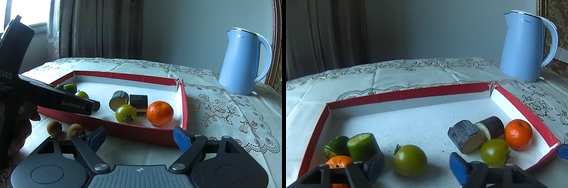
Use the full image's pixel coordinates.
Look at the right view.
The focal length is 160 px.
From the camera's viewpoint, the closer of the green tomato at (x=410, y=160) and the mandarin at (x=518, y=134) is the green tomato.
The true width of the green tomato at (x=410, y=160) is 3.3 centimeters.
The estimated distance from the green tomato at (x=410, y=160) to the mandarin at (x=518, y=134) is 14.3 centimeters.
